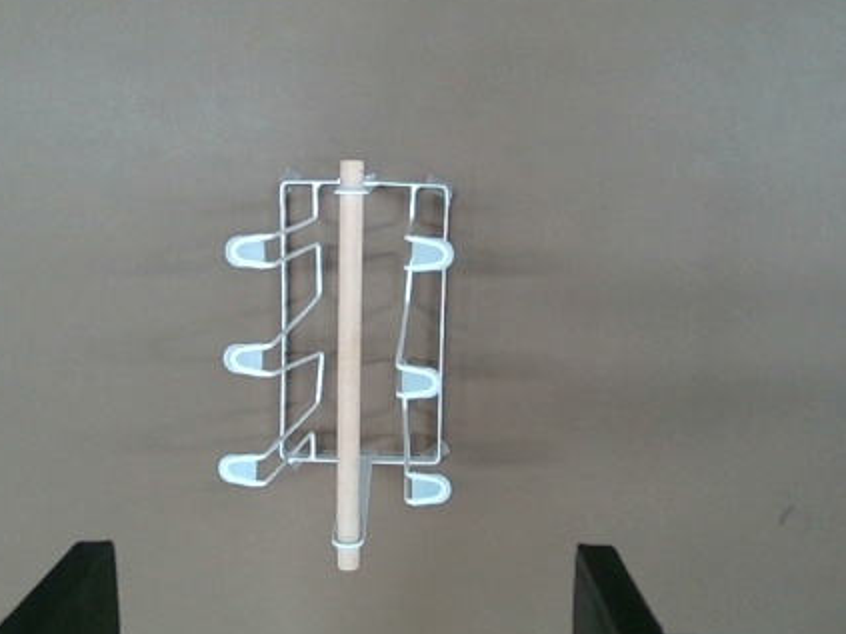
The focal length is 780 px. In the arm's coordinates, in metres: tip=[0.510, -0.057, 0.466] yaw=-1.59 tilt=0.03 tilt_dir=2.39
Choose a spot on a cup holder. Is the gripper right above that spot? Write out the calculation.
Cup holder: pixel (347, 351)
Where the gripper would land: (393, 311)
Offset right in the image: about -0.024 m
Offset up in the image: about 0.000 m
Image right, in the arm's axes = (cos(yaw), sin(yaw)) = (cos(-1.59), sin(-1.59)) = (-0.019, -1.000)
Image up, in the arm's axes = (-sin(yaw), cos(yaw)) = (1.000, -0.019)
Move = offset right * image right + offset up * image up = -0.024 * (-0.019, -1.000) + 0.000 * (1.000, -0.019) = (0.000, 0.024) m
Goal = tip + move = (0.510, -0.057) + (0.000, 0.024) = (0.510, -0.033) m
Length of the move = sqrt(0.000^2 + 0.024^2) = 0.024 m
Lined up (within 0.02 m)? 0.024 >= 0.02, so no
